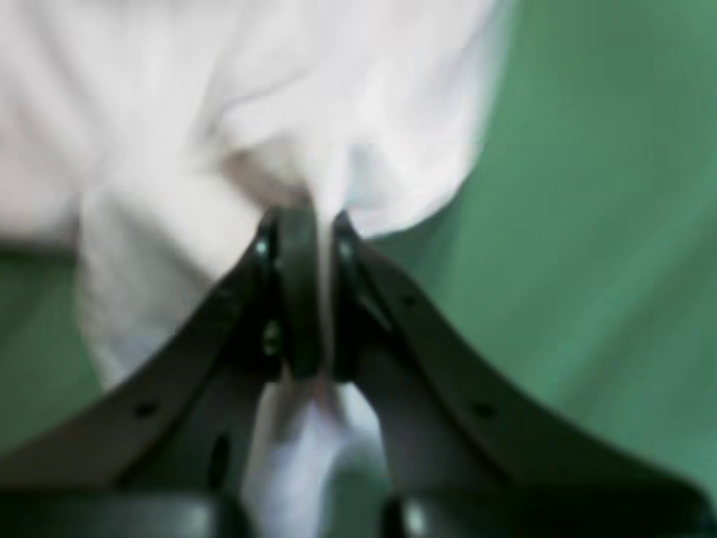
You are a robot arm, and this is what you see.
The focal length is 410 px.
| depth to the spot at 75,282 | 200 mm. |
| est. distance the spot at 423,443 to the spot at 708,50 | 291 mm. |
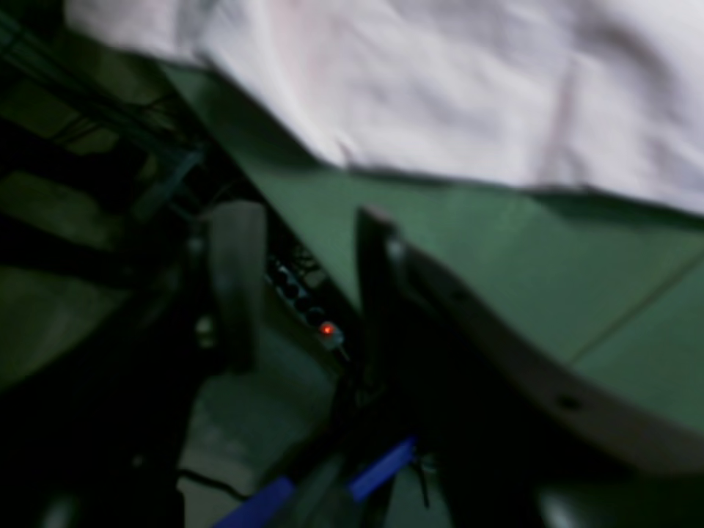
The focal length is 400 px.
| depth to the spot at 276,394 | 958 mm. |
| est. distance the spot at 586,122 to the spot at 487,114 | 43 mm. |
